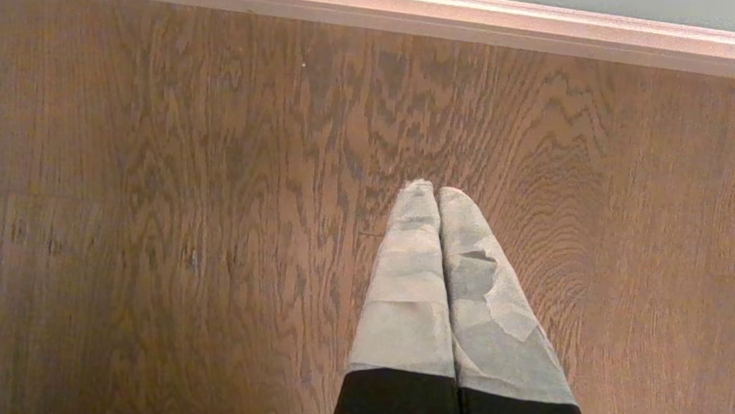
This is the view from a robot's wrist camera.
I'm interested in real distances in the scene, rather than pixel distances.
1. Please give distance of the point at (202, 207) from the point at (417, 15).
They're about 11.6 inches apart.
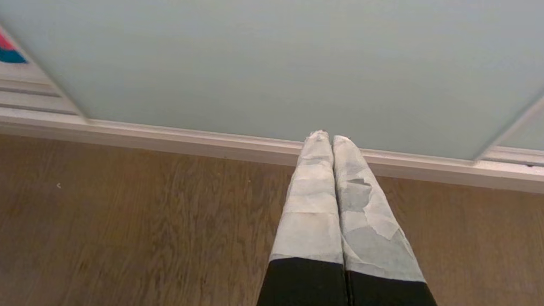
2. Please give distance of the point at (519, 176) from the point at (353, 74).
They're about 17.9 inches apart.
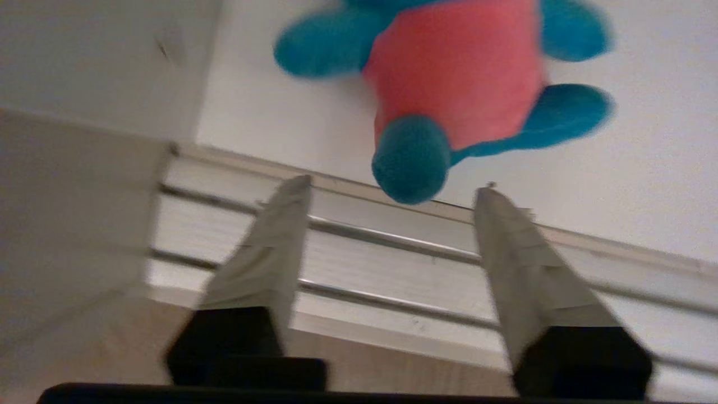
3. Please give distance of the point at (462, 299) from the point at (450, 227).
They're about 1.9 inches apart.
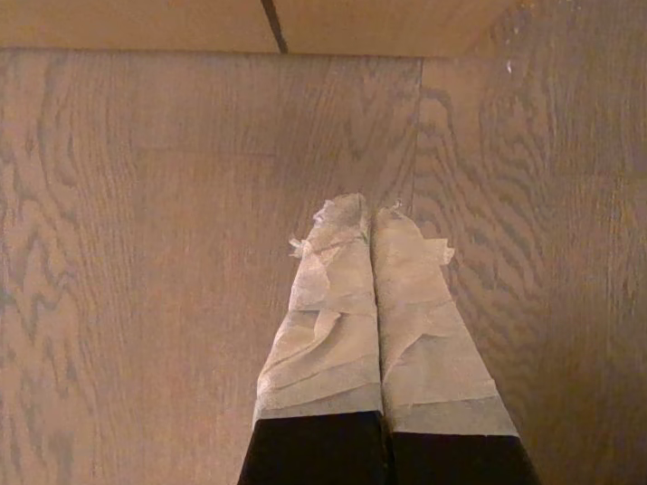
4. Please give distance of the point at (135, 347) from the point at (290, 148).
They're about 9.5 inches apart.
